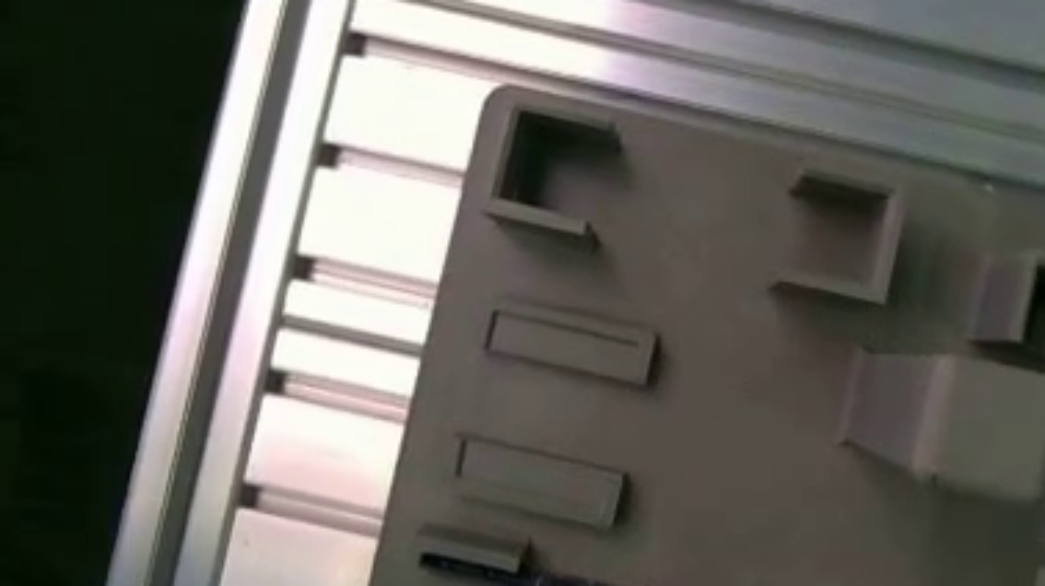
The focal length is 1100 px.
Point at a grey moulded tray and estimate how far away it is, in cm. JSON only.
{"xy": [747, 377], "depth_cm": 36.7}
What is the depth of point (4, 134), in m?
1.179
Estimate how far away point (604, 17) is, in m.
0.379
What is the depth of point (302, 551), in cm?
37.1
